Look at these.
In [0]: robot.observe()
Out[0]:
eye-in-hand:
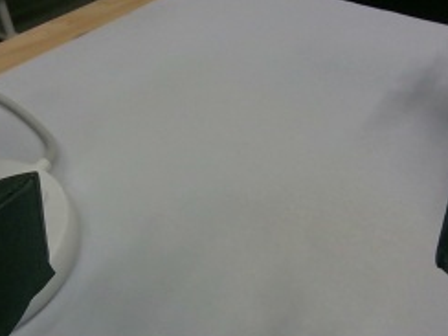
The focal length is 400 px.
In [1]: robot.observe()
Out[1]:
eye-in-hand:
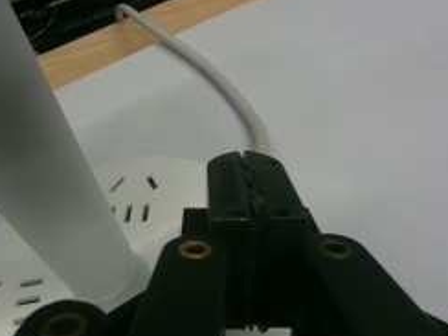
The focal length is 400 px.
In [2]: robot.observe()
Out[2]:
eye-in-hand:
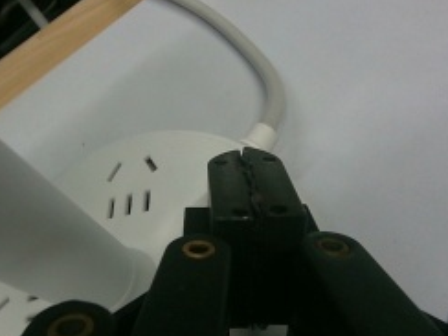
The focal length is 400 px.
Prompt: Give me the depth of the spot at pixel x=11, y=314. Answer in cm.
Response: 12 cm

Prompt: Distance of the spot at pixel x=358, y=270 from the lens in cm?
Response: 7 cm

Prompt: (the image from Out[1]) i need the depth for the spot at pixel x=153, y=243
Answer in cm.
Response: 13 cm

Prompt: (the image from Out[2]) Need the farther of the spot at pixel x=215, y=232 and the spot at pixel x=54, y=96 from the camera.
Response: the spot at pixel x=54, y=96

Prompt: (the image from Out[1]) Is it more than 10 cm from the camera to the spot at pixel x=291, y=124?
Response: yep

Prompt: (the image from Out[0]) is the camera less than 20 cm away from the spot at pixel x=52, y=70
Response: nope

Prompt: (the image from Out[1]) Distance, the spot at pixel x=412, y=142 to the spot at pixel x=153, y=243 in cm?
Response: 13 cm

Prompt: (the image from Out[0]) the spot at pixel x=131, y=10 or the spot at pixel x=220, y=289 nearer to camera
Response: the spot at pixel x=220, y=289

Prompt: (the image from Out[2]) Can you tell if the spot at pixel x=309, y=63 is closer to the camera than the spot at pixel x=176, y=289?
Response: nope

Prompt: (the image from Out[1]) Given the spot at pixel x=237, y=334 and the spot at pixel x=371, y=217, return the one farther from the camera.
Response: the spot at pixel x=371, y=217

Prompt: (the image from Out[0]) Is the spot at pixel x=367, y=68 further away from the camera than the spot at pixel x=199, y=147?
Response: yep

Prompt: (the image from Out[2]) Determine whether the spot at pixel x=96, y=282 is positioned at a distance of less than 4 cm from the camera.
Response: nope

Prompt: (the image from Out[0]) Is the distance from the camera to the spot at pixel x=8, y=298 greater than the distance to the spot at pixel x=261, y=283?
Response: nope

